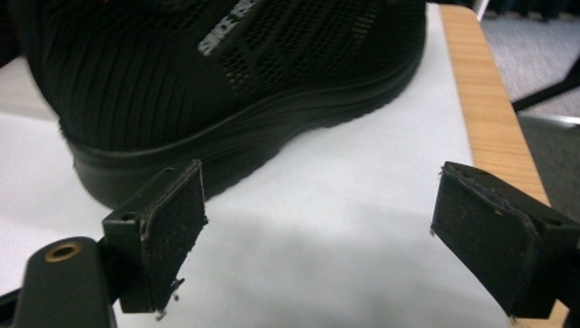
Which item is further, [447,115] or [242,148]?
[447,115]

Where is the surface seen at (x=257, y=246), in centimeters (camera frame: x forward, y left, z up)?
(14.1, 1.5, -3.9)

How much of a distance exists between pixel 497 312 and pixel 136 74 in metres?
0.181

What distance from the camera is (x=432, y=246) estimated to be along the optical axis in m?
0.137

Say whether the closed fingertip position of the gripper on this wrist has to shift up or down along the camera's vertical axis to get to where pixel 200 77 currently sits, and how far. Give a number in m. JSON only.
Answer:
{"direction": "up", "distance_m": 0.048}

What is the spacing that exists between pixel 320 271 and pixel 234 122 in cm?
8.4

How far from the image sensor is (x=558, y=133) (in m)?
1.082

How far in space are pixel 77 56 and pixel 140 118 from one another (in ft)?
0.110

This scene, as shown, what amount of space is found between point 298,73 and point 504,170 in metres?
0.142

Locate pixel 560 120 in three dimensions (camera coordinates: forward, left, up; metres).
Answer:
(1.085, -0.994, 0.157)

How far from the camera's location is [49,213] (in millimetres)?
158

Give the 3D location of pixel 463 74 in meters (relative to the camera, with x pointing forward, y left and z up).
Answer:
(0.265, -0.155, 0.080)

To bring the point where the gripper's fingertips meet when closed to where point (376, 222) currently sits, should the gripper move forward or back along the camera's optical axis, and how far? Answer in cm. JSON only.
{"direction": "forward", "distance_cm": 3.5}

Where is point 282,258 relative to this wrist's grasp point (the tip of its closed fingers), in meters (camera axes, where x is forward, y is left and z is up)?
(0.023, 0.012, -0.037)

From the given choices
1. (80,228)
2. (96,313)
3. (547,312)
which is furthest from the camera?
(80,228)

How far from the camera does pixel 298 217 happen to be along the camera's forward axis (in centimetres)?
15.0

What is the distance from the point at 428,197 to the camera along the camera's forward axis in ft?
0.513

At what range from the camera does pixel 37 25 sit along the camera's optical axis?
4.57 inches

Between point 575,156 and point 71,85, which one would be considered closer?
point 71,85

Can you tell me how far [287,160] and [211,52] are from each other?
7.3 centimetres

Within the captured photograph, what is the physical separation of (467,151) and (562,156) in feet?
3.829

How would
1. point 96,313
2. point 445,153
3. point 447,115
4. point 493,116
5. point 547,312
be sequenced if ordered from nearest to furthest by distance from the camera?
point 96,313, point 547,312, point 445,153, point 447,115, point 493,116

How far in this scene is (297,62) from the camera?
0.538ft

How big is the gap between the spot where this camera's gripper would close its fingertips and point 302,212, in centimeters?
4.5

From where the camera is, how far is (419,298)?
122 mm

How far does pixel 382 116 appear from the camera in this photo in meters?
0.204

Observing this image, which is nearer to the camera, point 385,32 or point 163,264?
point 163,264
